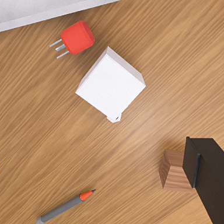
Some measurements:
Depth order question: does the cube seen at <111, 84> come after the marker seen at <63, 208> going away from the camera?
nope
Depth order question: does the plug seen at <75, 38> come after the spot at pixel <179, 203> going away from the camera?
nope
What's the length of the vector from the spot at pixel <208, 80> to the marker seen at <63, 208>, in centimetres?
25.9 cm
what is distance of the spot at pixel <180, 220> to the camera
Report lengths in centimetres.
151.9 cm
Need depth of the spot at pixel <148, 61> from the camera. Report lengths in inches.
10.3 in
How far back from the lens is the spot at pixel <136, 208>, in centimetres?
35.0 cm
